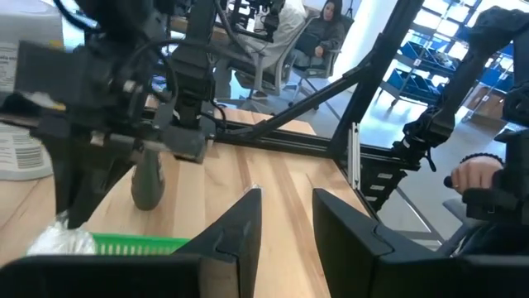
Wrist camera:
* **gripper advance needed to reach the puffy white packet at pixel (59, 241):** 0.072 meters.
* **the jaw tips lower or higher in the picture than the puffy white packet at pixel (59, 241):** Higher.
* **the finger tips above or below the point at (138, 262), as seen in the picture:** Above.
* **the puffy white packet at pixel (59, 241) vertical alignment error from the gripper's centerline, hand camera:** 0.080 meters down.
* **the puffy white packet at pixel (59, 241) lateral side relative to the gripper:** Left.
